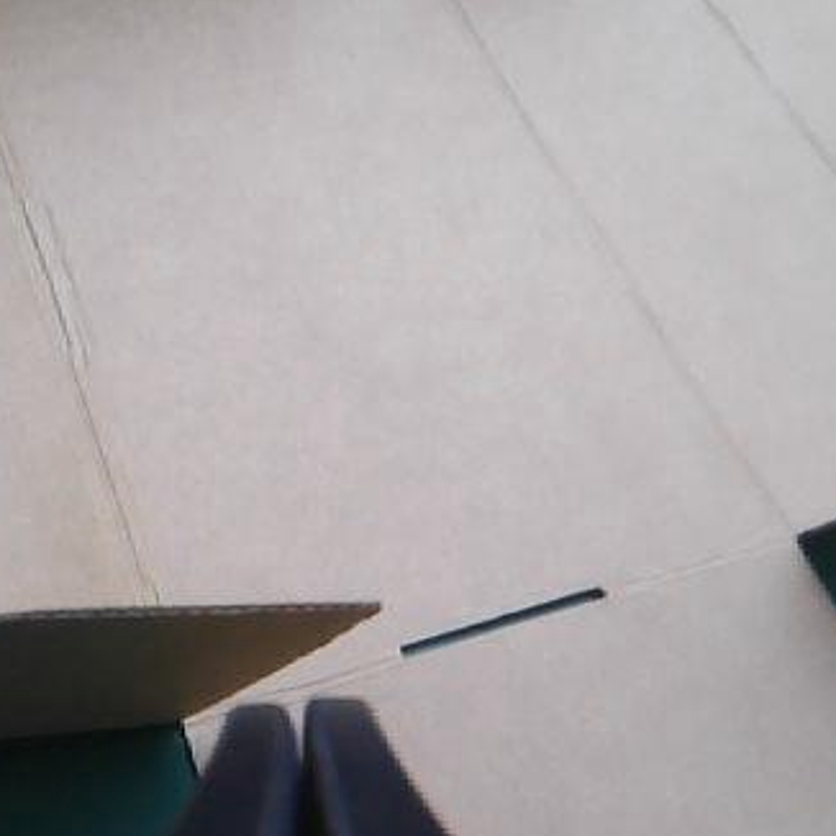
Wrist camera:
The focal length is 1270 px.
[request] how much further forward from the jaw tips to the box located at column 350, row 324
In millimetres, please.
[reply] 272
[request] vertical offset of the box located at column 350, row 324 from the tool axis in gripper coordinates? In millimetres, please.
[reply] down by 24
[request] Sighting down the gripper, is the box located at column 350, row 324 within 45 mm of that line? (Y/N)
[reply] Y
